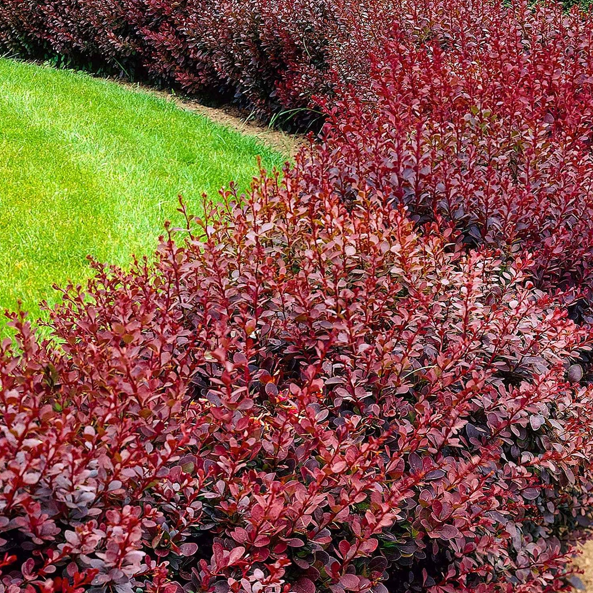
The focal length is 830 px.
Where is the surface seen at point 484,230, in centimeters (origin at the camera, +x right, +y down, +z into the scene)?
(75, -26, 334)

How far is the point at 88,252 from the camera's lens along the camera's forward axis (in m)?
4.69

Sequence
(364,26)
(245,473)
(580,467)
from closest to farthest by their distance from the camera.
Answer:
(245,473) → (580,467) → (364,26)

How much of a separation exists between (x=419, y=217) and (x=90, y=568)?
2.23 meters

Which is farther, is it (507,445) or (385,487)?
(507,445)

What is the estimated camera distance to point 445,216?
3.45 metres

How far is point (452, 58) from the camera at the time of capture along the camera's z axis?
481 cm

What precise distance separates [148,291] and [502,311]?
114cm

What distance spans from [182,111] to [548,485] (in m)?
5.75

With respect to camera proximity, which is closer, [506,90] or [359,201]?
[359,201]

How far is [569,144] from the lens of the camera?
149 inches

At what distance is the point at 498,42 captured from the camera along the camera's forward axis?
183 inches

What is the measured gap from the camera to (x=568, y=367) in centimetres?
306

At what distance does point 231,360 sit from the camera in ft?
7.85

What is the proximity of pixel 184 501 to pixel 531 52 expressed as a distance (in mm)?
3858

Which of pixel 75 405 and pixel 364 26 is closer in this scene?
pixel 75 405

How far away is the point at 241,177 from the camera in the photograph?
605 centimetres

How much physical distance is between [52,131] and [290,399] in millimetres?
5025

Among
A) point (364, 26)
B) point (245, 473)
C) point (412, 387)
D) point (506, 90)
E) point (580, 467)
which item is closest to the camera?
point (245, 473)

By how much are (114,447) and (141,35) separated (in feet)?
23.1

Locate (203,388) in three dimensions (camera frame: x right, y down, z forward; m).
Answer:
(-0.27, 0.27, 2.41)

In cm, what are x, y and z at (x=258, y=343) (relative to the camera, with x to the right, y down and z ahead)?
(-11, 14, 250)

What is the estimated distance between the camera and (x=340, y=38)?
21.3 feet
